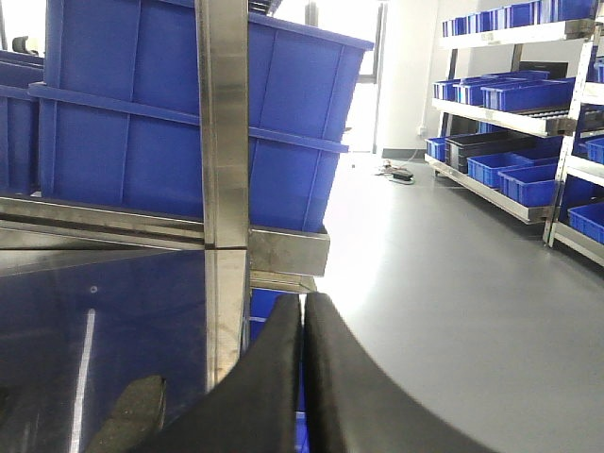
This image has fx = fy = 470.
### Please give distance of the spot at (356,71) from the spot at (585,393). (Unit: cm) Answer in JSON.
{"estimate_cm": 203.5}

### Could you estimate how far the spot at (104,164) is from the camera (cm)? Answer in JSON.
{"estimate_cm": 68.8}

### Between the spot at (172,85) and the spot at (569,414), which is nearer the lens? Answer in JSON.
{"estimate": "spot at (172,85)"}

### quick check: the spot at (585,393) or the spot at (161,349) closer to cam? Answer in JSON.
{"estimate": "spot at (161,349)"}

